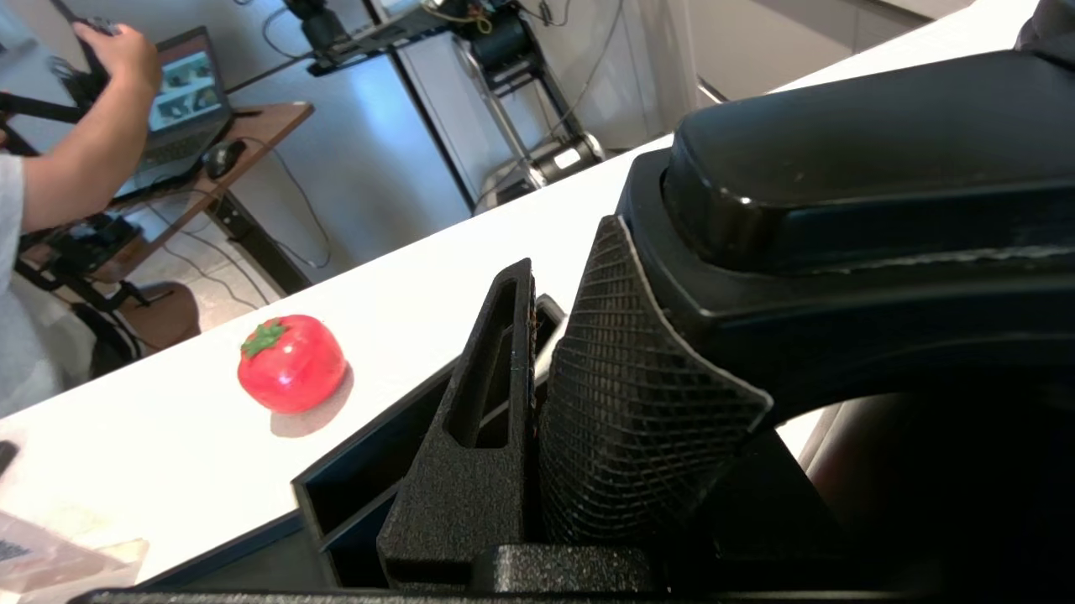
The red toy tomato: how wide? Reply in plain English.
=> Approximately 2.9 in.
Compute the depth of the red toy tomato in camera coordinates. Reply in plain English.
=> Roughly 15.7 in.
